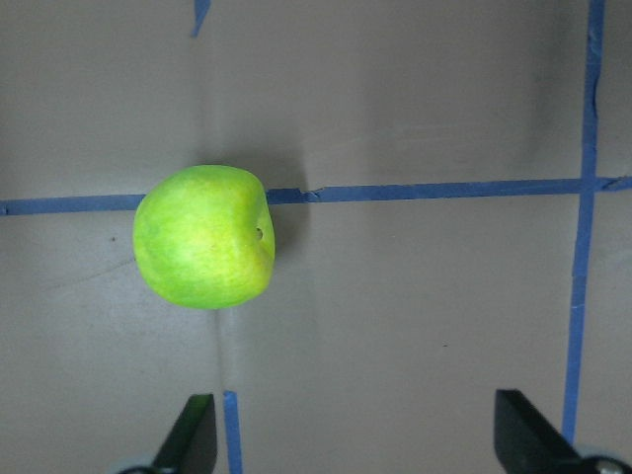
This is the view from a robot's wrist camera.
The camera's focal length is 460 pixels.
**What is the distance between the camera and the point at (295, 258)? Roughly is fine.**
Relative to the camera, the point at (295, 258) sits at a depth of 31 cm.

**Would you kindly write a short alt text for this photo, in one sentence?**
A bright green apple rests on a grey surface marked with strips of blue tape.

**Give the depth of the apple at (203, 238) relative to the camera. Roughly is fine.**
The apple at (203, 238) appears at a camera distance of 23 cm.

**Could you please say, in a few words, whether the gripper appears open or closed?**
It appears open.

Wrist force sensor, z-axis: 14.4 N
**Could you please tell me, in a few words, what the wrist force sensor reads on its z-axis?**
14.4 N

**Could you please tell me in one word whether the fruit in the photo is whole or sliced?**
Whole

**how far away is the point at (162, 169) from the apple at (203, 238)
Roughly is fine.**
Measured point to point, the apple at (203, 238) and the point at (162, 169) are 9 cm apart.

